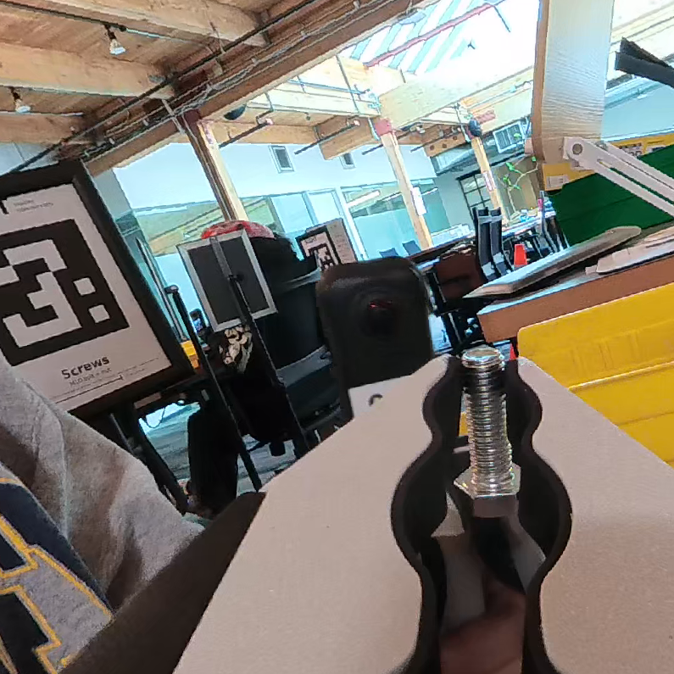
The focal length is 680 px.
Give the depth of the point at (108, 282) relative to the camera. Report lengths in millimeters.
1012

The point at (76, 407) vs the point at (559, 364), which is nearer the lens?
point at (559, 364)

Please estimate how far the point at (559, 364) lies from the point at (270, 283). Report lengths in millimeters.
2233

Please report the distance between the lens and the point at (270, 283). Report lengths in millimeters.
2713

What is the direct line distance between the point at (108, 282) and the point at (76, 407) (millimeters)?
172

